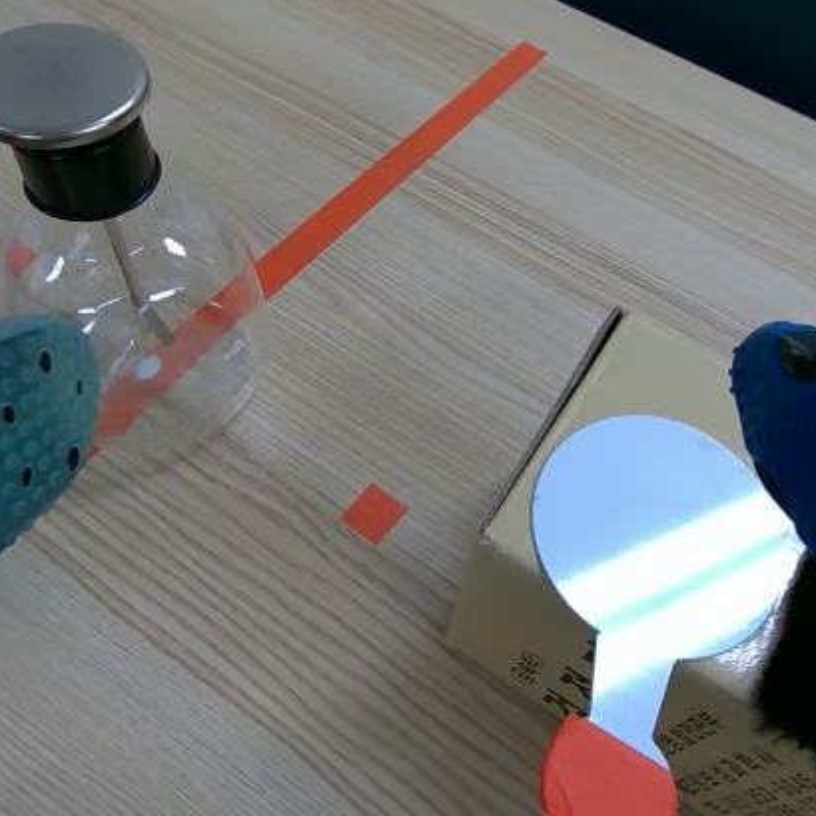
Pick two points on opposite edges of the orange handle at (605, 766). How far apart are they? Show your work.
Real size ≈ 2.6 cm
Edges: (541, 766), (659, 766)
Apparent size = 659 − 541 = 118 px
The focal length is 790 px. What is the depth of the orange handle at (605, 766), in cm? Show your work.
Distance = focal length × real size / apparent size = 790 × 2.6 / 118 = 17.4 cm
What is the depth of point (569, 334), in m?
0.380
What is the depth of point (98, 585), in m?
0.283
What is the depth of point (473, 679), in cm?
27.8
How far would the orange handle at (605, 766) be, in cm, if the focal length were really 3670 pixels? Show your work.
Distance = focal length × real size / apparent size = 3670 × 2.6 / 118 = 80.9 cm
